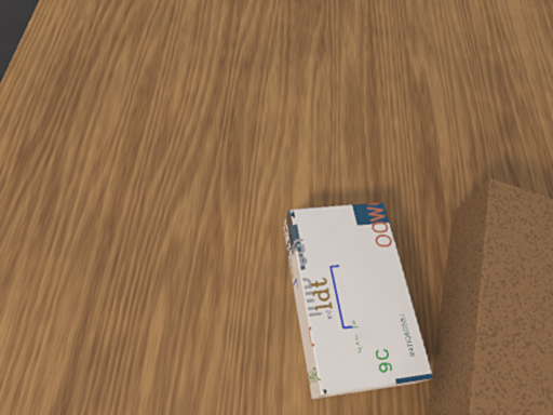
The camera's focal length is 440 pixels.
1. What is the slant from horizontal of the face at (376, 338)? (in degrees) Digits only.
0
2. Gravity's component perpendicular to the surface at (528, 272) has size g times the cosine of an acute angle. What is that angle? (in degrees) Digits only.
0
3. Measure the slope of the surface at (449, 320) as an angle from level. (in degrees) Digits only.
90
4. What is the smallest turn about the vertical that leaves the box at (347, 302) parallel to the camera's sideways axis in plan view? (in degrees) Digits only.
82
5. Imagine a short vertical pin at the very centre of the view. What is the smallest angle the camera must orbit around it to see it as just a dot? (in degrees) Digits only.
28
